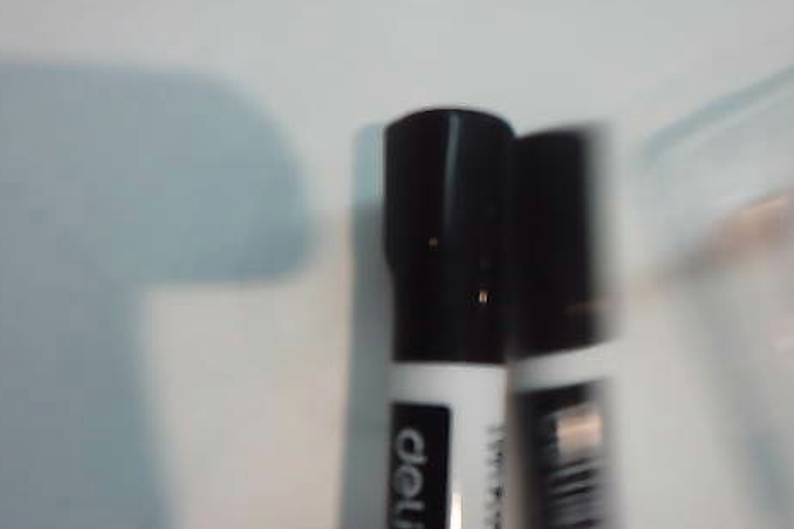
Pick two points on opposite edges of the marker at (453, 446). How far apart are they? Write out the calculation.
Real size ≈ 1.4 cm
Opposite edges: (390, 445), (502, 448)
Size in the image = √((502 - 390)² + (448 - 445)²) = 112 px
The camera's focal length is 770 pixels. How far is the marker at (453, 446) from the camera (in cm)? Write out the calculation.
Distance from the camera = focal length · real size / size in the image = 770 · 1.4 / 112 = 9.6 cm
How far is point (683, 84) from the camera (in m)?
0.13
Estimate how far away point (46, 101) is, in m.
0.10
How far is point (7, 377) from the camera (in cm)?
10.1
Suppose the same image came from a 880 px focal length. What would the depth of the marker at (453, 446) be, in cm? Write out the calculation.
Distance from the camera = focal length · real size / size in the image = 880 · 1.4 / 112 = 11.0 cm
